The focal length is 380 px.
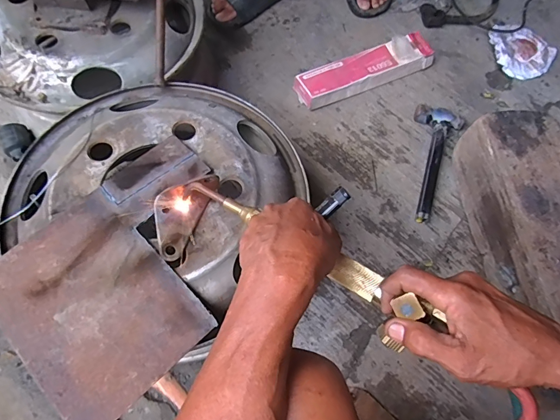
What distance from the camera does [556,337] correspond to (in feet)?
0.919

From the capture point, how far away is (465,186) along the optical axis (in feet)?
2.483

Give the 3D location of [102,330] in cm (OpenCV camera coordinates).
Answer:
(-21.0, 14.3, 45.0)

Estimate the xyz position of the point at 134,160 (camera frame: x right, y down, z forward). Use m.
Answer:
(-0.205, -0.070, 0.542)

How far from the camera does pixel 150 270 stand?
0.479m

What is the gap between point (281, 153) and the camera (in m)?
0.618

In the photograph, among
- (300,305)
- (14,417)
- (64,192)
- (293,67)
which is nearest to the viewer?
(300,305)

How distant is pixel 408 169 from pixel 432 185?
0.066 meters

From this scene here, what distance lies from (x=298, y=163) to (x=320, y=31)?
21.57 inches

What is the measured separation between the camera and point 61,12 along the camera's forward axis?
2.248ft

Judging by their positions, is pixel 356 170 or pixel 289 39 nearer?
pixel 356 170

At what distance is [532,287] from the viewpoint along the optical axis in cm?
57.8

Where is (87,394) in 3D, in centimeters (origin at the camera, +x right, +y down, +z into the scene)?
(-21.5, 20.7, 42.4)

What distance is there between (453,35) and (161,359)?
3.370ft

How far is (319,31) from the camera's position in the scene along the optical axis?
98.8 centimetres

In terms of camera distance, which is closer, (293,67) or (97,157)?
(97,157)

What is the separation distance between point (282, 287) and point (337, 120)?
2.183 feet

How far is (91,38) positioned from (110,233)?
1.264ft

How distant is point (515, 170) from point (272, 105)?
20.30 inches

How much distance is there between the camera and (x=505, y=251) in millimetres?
632

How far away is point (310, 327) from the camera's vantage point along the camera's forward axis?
0.668 meters

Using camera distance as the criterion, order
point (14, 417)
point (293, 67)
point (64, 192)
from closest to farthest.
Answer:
point (64, 192) < point (14, 417) < point (293, 67)

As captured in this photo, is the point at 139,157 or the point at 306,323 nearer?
the point at 139,157
